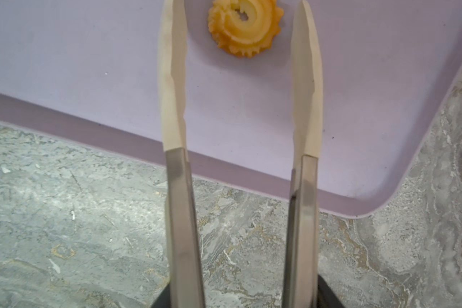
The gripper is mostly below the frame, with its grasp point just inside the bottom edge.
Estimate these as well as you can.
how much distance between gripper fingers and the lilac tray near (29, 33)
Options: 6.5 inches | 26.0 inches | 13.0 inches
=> 6.5 inches
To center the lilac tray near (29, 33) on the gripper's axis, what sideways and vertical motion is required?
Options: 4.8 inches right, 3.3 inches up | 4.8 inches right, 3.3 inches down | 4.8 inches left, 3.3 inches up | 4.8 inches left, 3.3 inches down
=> 4.8 inches left, 3.3 inches up
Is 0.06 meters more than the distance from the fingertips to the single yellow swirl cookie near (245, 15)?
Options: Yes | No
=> No
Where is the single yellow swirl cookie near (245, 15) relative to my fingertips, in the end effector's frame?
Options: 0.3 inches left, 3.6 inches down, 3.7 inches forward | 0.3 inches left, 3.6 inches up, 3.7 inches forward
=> 0.3 inches left, 3.6 inches up, 3.7 inches forward
